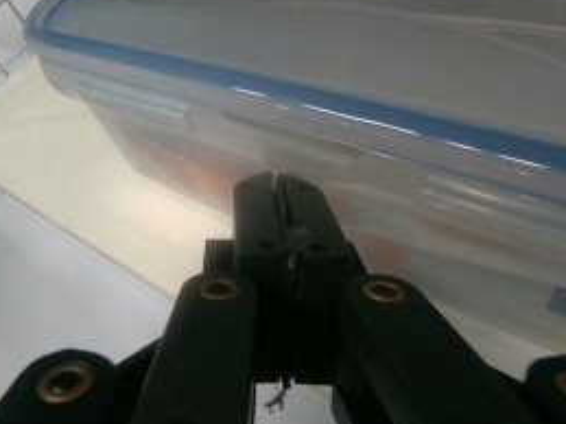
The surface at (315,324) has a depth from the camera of 0.083 m.
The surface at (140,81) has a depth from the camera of 0.114 m.
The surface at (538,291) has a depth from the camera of 0.097 m.
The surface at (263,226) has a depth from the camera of 0.086 m.
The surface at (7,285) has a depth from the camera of 0.180 m.
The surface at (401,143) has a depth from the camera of 0.082 m.
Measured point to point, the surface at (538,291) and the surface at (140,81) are 0.097 m apart.
